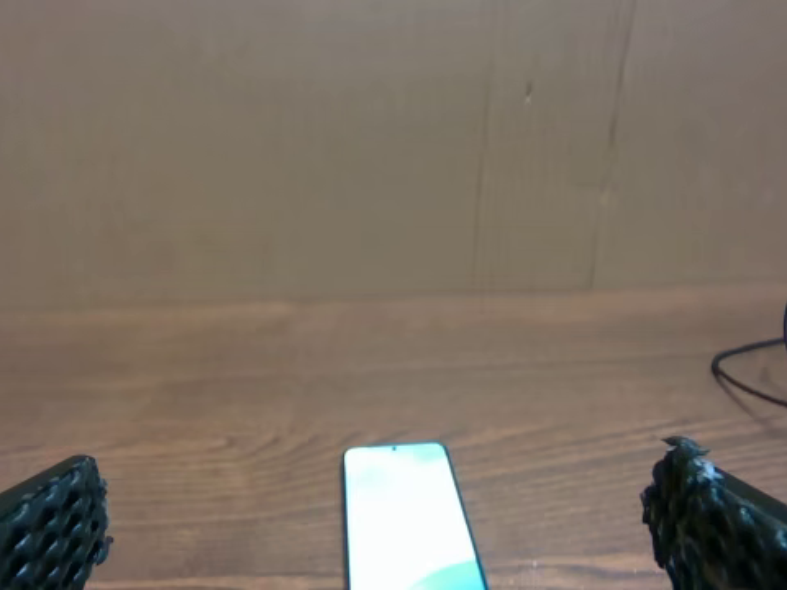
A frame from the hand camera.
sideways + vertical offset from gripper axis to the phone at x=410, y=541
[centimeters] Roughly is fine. Right: 3 centimeters, then down: 20 centimeters
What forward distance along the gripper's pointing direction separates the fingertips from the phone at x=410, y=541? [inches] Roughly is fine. Approx. 6 inches
